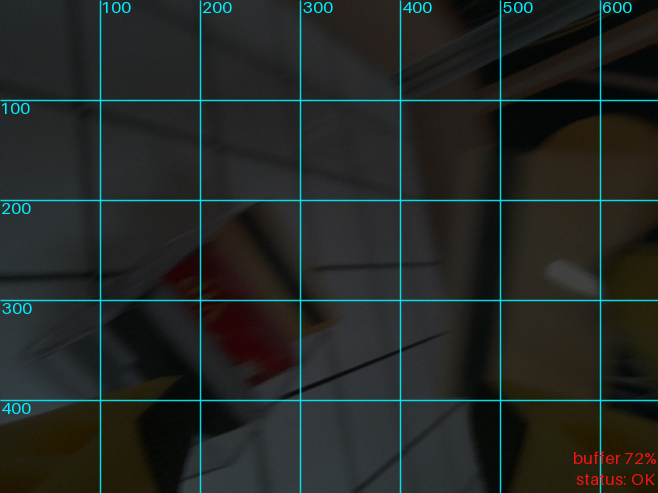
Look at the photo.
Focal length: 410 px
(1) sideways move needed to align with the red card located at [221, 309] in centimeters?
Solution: left: 5.8 centimeters
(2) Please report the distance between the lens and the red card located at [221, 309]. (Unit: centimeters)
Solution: approximately 21.7 centimeters
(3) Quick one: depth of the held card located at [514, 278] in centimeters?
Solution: approximately 13.0 centimeters
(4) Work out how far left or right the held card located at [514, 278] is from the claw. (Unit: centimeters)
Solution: right: 5.8 centimeters
